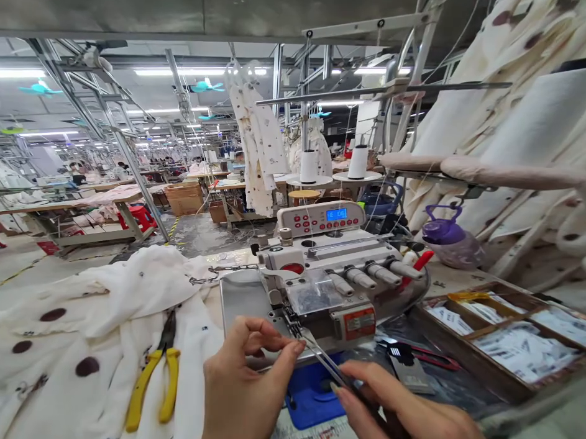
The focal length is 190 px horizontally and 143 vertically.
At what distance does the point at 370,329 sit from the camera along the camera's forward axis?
31.9 cm

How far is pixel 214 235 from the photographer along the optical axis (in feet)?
7.058

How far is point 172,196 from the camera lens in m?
3.003

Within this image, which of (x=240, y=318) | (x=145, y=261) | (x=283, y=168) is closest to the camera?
(x=240, y=318)

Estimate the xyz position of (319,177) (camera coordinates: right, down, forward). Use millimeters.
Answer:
(73, -157, 567)

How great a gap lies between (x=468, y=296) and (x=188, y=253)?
2.132m

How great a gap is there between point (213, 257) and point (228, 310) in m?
0.307

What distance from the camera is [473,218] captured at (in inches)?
23.45

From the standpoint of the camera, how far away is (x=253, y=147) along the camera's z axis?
1196 mm

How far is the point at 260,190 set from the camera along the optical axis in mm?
1357

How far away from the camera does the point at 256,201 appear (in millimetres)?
1363

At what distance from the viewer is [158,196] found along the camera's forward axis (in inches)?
145.28

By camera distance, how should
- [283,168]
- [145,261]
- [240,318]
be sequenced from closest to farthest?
[240,318]
[145,261]
[283,168]

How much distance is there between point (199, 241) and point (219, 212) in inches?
19.99

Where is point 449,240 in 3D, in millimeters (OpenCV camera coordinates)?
(337, 62, 482)

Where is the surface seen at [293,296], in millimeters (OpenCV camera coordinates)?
(0, 98, 189)

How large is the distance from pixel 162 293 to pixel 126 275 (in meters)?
0.090

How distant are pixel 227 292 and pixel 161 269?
0.184 metres

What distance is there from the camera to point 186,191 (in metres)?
2.924

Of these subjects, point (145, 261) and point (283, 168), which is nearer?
point (145, 261)

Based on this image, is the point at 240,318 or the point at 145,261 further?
the point at 145,261

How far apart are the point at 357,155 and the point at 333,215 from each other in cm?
30.8
